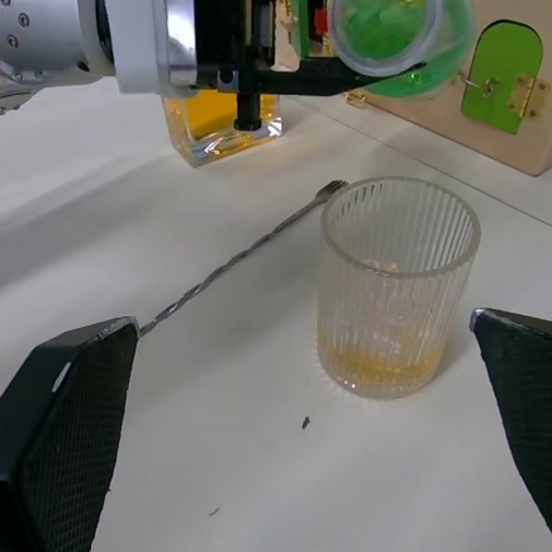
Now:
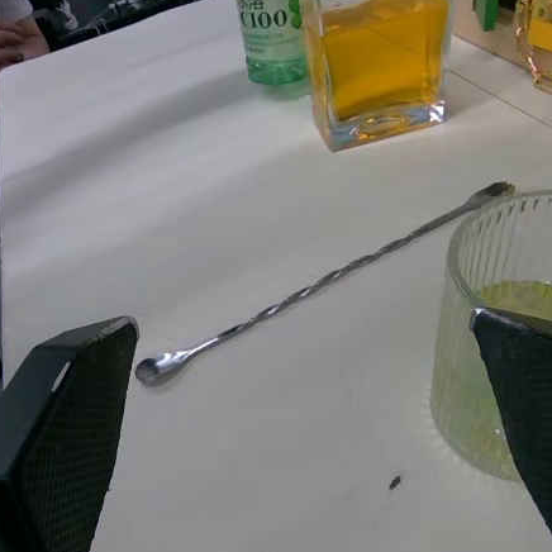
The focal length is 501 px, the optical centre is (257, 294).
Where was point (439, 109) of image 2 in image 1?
[277, 125]
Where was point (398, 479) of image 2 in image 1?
[307, 419]
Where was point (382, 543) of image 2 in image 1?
[307, 468]
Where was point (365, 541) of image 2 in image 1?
[293, 470]
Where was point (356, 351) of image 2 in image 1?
[252, 328]
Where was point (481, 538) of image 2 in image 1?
[377, 444]
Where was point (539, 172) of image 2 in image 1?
[363, 170]
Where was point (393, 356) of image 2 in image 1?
[282, 327]
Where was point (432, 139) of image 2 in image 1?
[274, 150]
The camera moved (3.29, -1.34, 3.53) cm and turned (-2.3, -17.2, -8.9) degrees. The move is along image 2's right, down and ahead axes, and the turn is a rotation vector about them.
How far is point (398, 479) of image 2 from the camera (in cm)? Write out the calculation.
In image 1: (307, 419)
Lens distortion: small
Corrected for the turn = (307, 419) rotated by (2.3, 17.2, 8.9) degrees = (446, 425)
Parallax in y = 425 − 479 = -54 px
Pixels from centre = 425 − 294 = 131 px
Depth = (focal length × move down − pixels from centre × move ahead) ÷ parallax = (501 × (-1.34) − 131 × 3.53) ÷ (-54) = (-671.34 − 462.43) ÷ (-54) = -1133.77 ÷ (-54) = 21.0 cm
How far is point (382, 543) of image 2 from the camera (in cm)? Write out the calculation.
In image 1: (307, 468)
Lens distortion: small
Corrected for the turn = (307, 468) rotated by (2.3, 17.2, 8.9) degrees = (437, 475)
Parallax in y = 475 − 543 = -68 px
Pixels from centre = 475 − 294 = 181 px
Depth = (focal length × move down − pixels from centre × move ahead) ÷ parallax = (501 × (-1.34) − 181 × 3.53) ÷ (-68) = (-671.34 − 638.93) ÷ (-68) = -1310.27 ÷ (-68) = 19.3 cm
